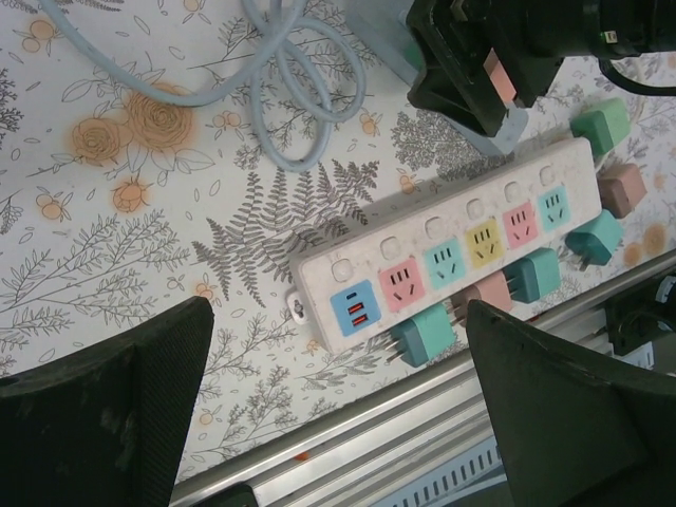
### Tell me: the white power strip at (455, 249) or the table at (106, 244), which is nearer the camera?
table

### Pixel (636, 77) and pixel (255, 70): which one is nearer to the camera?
pixel (255, 70)

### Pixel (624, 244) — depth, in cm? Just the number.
45.8

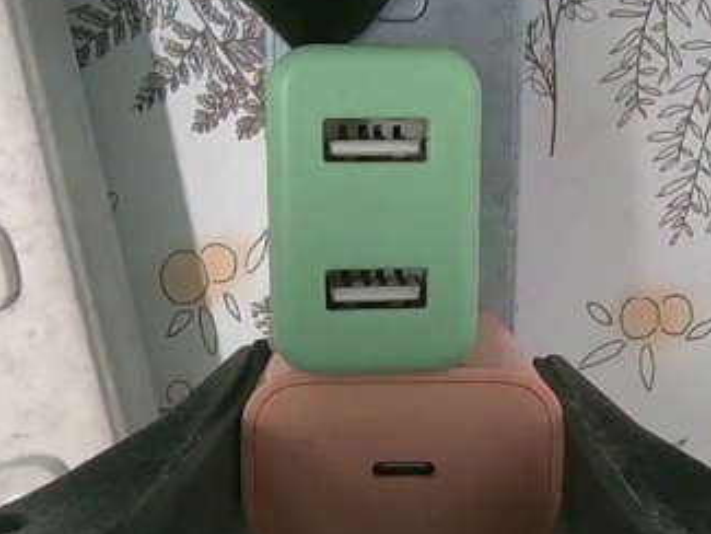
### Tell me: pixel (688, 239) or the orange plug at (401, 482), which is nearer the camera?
orange plug at (401, 482)

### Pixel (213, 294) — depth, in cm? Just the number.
17.9

